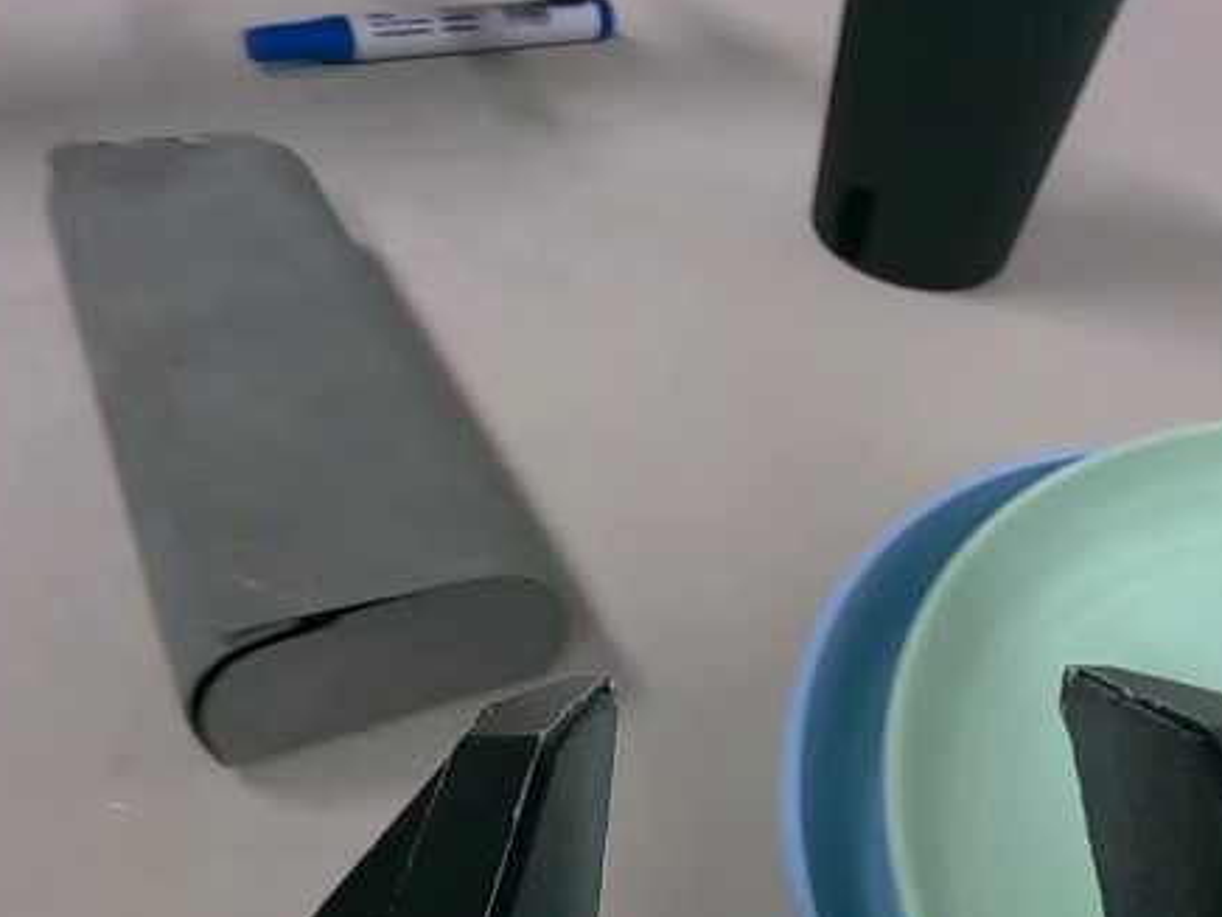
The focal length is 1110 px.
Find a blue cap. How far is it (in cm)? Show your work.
Pixel: (323, 37)
Opposite edges: (245, 40), (354, 40)
Apparent size = 354 - 245 = 109 px
True size ≈ 3.2 cm
Depth = focal length · true size / apparent size = 1110 · 3.2 / 109 = 32.6 cm
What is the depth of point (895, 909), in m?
0.137
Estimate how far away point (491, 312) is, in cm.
27.0
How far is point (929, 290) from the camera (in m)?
0.304
